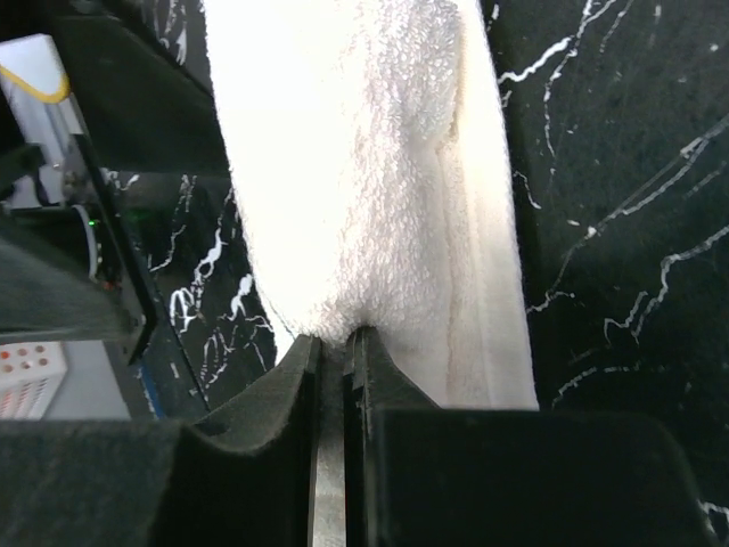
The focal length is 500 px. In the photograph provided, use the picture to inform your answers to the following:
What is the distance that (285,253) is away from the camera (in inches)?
5.02

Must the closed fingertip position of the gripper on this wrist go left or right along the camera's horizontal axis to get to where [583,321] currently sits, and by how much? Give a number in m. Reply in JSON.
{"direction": "right", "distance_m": 0.069}

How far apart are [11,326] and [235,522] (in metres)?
0.10

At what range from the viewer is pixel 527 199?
0.14m

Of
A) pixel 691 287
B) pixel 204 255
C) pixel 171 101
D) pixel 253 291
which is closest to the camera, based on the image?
pixel 691 287

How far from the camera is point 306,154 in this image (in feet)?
0.40

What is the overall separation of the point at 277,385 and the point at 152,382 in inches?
12.53

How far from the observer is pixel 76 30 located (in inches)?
6.80

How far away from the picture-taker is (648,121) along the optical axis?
121 millimetres

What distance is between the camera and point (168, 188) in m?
0.31

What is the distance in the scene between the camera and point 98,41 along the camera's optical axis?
17.4cm

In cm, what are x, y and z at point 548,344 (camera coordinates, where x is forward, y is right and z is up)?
(14.5, 5.4, -2.1)

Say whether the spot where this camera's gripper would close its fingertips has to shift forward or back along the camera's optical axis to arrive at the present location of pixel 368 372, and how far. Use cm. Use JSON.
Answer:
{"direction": "back", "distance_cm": 4.8}

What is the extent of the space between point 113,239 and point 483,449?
1.284 ft

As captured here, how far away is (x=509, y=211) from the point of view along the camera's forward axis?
0.14 meters

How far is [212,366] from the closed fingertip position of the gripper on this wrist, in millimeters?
170

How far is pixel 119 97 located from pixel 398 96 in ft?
0.38

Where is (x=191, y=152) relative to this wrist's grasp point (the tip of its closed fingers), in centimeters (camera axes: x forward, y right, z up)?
(4.2, -5.9, 6.6)

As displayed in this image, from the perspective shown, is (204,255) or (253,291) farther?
(204,255)

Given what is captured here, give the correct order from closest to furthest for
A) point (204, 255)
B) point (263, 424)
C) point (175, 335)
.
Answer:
1. point (263, 424)
2. point (204, 255)
3. point (175, 335)

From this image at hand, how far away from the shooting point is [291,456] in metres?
0.07

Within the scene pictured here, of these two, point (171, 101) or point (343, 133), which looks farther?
point (171, 101)

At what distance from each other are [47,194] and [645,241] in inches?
20.42

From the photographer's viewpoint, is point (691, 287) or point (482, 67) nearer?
point (691, 287)

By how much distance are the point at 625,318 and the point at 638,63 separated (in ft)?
0.21

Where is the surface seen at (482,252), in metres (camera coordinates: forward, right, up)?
(0.149, 0.036, 0.006)

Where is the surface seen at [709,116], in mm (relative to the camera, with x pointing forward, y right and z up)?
(112, 79, 36)
